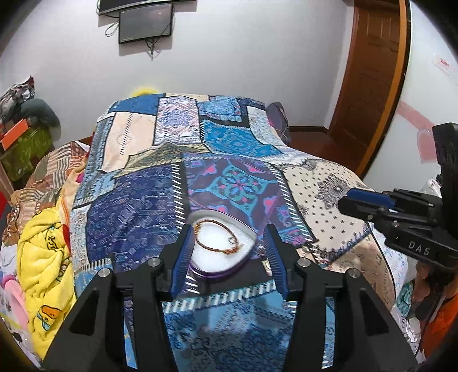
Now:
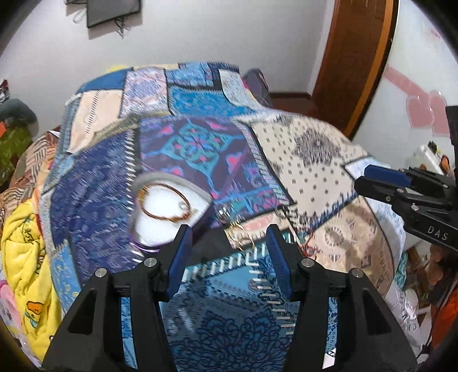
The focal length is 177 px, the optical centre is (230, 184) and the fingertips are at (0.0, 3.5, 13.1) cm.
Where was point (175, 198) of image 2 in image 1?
[225, 234]
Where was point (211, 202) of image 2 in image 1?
[255, 240]
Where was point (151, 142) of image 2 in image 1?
[196, 178]
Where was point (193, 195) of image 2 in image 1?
[238, 232]
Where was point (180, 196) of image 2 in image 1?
[229, 232]
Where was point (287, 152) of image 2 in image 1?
[312, 196]
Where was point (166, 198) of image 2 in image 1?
[217, 233]
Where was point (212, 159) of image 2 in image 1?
[252, 200]
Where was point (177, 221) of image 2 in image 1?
[229, 253]
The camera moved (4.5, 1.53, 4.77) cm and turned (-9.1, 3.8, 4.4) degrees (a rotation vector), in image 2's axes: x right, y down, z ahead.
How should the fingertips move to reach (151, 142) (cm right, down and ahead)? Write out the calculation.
Same point in image 1: (196, 178)
Lens distortion: too large to triangulate
Estimated depth ≈ 26.1 cm
Right of the camera ≈ -12.8 cm
Down from the camera ≈ -6.9 cm
From the fingertips = (right, down, depth) - fingertips = (-12.8, -6.9, 26.1) - (0.0, 3.5, 13.1) = (-12.8, -10.4, 13.0) cm
Is that point where the fingertips would close? no
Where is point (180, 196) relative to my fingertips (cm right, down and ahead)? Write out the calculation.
Same point in image 1: (229, 232)
Lens distortion: small
Without the rotation = (229, 232) rotated by (9.1, -3.8, -4.4) degrees = (220, 203)
Shift in x = 220 - 180 = 40 px
Pixels from centre = 220 - 230 = -10 px
Depth = (focal length × move right - pixels from centre × move ahead) / shift = (177 × 4.5 - (-10) × 4.77) / 40 = (796.5 - (-47.7)) / 40 = 844.2 / 40 = 21.1 cm
Right of the camera = (x - centre x) × depth / focal length = (180 - 230) × 21.1 / 177 = -6.0 cm
Down from the camera = (y - centre y) × depth / focal length = (196 - 184) × 21.1 / 177 = 1.4 cm
From the fingertips = (right, down, depth) - fingertips = (-6.0, 1.4, 21.1) - (0.0, 3.5, 13.1) = (-6.0, -2.1, 8.0) cm
Is that point where the fingertips would close? no
